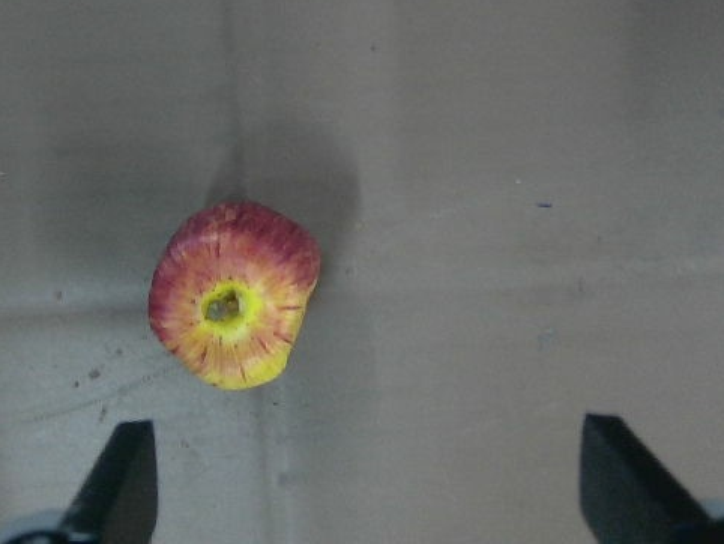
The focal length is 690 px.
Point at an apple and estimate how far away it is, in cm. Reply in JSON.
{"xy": [238, 272], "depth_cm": 25.0}
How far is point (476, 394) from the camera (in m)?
0.32
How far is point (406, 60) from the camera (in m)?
0.30
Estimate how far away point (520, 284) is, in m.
0.31
